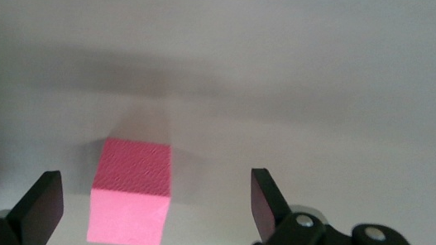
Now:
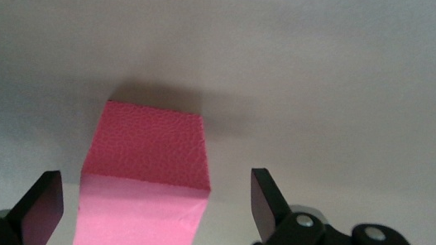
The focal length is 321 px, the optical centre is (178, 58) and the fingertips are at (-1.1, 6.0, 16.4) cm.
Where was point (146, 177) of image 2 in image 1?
[132, 190]
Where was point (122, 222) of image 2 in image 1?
[117, 218]
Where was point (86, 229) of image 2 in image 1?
[95, 224]
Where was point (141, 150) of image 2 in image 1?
[128, 172]
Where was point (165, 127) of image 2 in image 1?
[145, 156]
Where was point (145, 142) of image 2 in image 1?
[131, 167]
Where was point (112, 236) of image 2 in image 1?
[112, 227]
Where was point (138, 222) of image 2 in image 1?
[127, 218]
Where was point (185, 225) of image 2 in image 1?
[157, 219]
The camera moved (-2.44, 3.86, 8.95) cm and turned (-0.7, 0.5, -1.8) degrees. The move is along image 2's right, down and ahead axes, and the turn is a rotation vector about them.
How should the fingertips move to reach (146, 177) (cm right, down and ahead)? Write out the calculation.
Match in image 1: (132, 190)
Lens distortion: small
Without the rotation = (132, 190) rotated by (0.7, -0.5, 1.8) degrees = (125, 184)
Parallax in x = 125 - 146 = -21 px
Pixels from centre = 125 - 178 = -53 px
Depth = (focal length * move right - pixels from centre * move ahead) / parallax = (321 * (-2.44) - (-53) * 8.95) / (-21) = (-783.24 - (-474.35)) / (-21) = -308.89 / (-21) = 14.7 cm
Right of the camera = (x - centre x) * depth / focal length = (146 - 178) * 14.7 / 321 = -1.5 cm
Down from the camera = (y - centre y) * depth / focal length = (177 - 58) * 14.7 / 321 = 5.4 cm
From the fingertips = (right, down, depth) - fingertips = (-1.5, 5.4, 14.7) - (-1.1, 6.0, 16.4) = (-0.4, -0.6, -1.7) cm
Would closing now pinch that exact spot? yes
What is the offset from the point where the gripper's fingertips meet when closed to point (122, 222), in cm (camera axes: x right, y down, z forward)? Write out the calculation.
Match in image 1: (117, 218)
Lens distortion: small
Without the rotation = (117, 218) rotated by (0.7, -0.5, 1.8) degrees = (110, 211)
Parallax in x = 110 - 122 = -12 px
Pixels from centre = 110 - 178 = -68 px
Depth = (focal length * move right - pixels from centre * move ahead) / parallax = (321 * (-2.44) - (-68) * 8.95) / (-12) = (-783.24 - (-608.6)) / (-12) = -174.64 / (-12) = 14.6 cm
Right of the camera = (x - centre x) * depth / focal length = (122 - 178) * 14.6 / 321 = -2.5 cm
Down from the camera = (y - centre y) * depth / focal length = (222 - 58) * 14.6 / 321 = 7.5 cm
From the fingertips = (right, down, depth) - fingertips = (-2.5, 7.5, 14.6) - (-1.1, 6.0, 16.4) = (-1.4, 1.5, -1.8) cm
Would closing now pinch that exact spot? maybe
